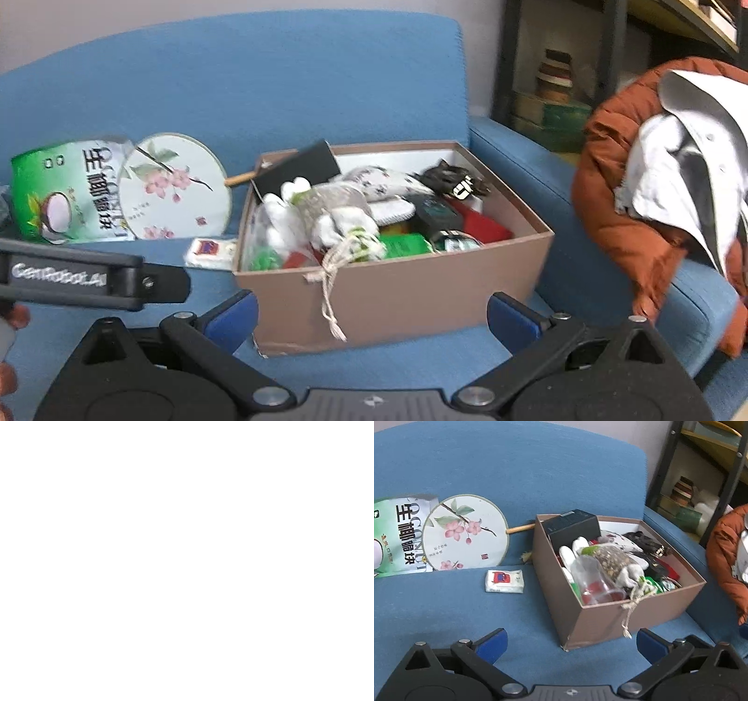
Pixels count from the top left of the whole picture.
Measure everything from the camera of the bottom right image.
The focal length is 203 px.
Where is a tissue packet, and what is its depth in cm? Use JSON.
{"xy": [504, 581], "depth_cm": 37.7}
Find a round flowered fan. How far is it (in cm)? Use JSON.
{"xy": [465, 531], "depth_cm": 37.9}
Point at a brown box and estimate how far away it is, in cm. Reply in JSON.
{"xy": [601, 622], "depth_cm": 28.6}
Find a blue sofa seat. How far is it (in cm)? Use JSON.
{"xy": [438, 608], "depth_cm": 30.6}
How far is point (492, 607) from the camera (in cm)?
34.5
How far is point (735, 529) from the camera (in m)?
0.393
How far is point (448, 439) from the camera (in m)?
0.284
